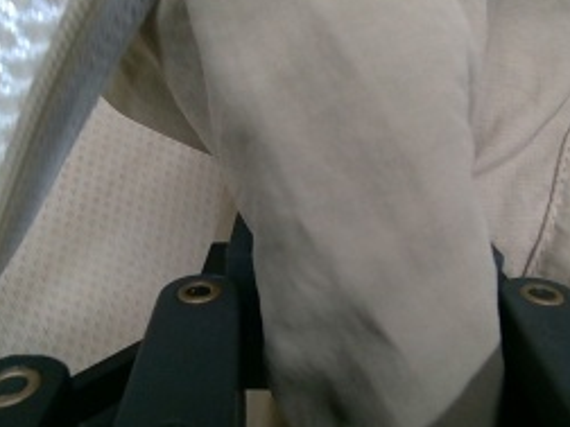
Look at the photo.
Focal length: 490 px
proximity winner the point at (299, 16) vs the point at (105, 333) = point at (299, 16)
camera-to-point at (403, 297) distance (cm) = 6.5
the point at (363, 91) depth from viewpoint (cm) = 6.6
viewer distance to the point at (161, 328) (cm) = 6.8
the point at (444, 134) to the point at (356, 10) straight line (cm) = 2.1
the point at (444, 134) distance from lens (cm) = 6.6
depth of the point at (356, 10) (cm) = 6.6
